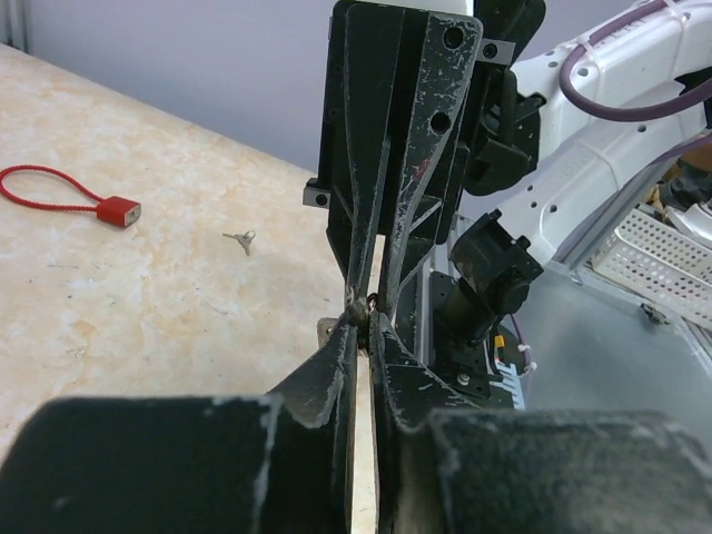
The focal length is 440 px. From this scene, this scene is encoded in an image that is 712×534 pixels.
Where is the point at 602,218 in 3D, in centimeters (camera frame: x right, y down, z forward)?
(42.6, -8.7, 76.3)

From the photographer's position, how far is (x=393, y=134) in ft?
0.550

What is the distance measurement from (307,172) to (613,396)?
1.807ft

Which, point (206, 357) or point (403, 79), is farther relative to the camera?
point (206, 357)

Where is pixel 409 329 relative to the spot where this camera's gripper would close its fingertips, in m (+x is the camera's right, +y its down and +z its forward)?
(0.056, 0.055, 0.368)

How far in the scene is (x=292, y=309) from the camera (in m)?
0.469

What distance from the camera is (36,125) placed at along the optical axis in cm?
53.8

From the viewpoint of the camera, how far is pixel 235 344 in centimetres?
40.8

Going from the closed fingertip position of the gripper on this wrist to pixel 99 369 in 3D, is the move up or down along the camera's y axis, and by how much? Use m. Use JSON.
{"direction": "down", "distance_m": 0.062}

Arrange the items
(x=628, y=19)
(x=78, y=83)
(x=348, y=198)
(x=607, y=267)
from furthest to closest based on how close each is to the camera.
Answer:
(x=607, y=267)
(x=78, y=83)
(x=628, y=19)
(x=348, y=198)

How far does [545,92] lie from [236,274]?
1.127ft

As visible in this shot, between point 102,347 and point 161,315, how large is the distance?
0.058 m

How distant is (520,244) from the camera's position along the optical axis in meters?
0.430

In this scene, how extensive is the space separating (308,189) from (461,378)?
0.324 m

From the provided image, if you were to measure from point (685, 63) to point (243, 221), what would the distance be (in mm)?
467

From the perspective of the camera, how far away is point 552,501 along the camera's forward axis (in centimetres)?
2.9

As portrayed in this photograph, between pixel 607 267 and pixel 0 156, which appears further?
pixel 607 267

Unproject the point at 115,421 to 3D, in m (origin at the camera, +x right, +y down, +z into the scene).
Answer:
(-0.019, 0.012, 0.033)

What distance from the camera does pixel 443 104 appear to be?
16.4 centimetres

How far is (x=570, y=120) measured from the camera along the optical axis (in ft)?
1.070

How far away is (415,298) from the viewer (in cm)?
56.6

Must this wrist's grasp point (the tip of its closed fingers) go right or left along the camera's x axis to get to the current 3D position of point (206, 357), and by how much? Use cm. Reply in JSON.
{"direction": "left", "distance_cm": 13.9}

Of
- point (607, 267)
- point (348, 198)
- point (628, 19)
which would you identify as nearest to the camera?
point (348, 198)

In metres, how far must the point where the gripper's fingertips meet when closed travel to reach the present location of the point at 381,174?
0.056

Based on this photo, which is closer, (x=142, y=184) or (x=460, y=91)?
(x=460, y=91)

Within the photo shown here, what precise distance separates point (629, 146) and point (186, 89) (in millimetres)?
649

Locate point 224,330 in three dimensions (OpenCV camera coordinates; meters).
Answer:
(-0.131, 0.060, 0.414)
